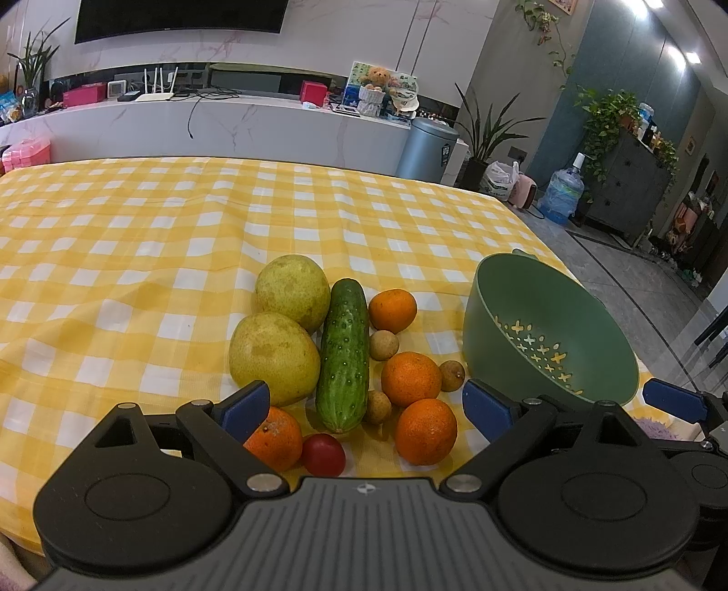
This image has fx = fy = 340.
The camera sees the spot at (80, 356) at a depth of 8.0 inches.
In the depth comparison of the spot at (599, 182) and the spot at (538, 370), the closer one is the spot at (538, 370).
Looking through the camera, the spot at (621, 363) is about 10.8 inches away.
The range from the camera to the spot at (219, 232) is 14.0 inches.
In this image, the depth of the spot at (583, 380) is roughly 12.4 inches.
